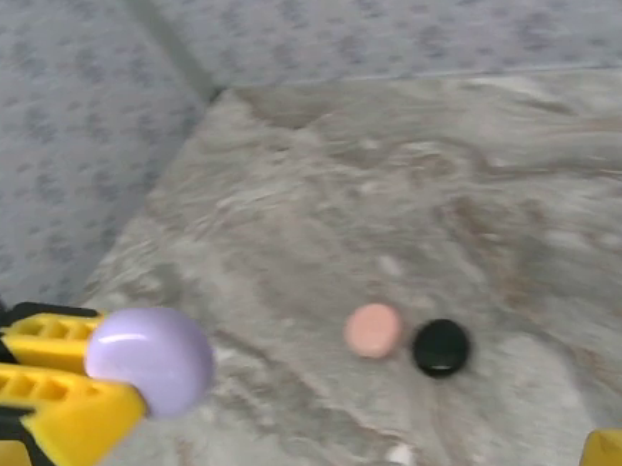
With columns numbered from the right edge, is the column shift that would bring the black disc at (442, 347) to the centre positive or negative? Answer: positive
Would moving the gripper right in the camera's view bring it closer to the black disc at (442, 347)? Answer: yes
